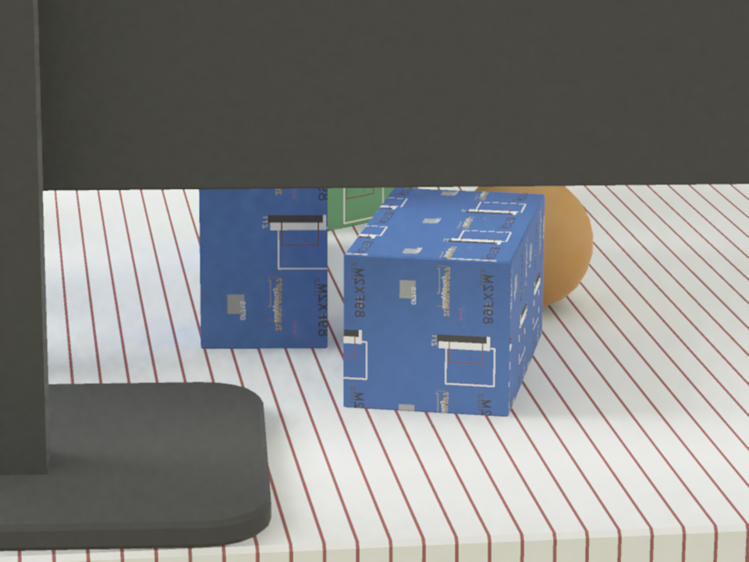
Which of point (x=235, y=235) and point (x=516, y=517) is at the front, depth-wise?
point (x=516, y=517)
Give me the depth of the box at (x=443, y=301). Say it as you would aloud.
one hundred six centimetres
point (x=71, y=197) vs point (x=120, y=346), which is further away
point (x=71, y=197)
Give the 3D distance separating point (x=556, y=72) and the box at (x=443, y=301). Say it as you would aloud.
thirteen centimetres
